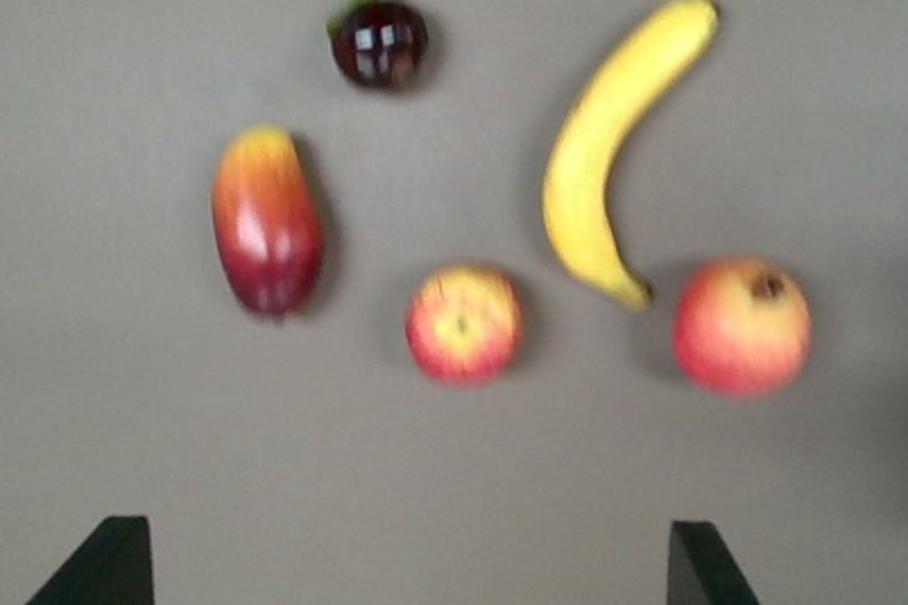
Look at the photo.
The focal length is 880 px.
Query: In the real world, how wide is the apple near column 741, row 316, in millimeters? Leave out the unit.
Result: 74
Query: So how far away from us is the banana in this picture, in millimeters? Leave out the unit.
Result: 518
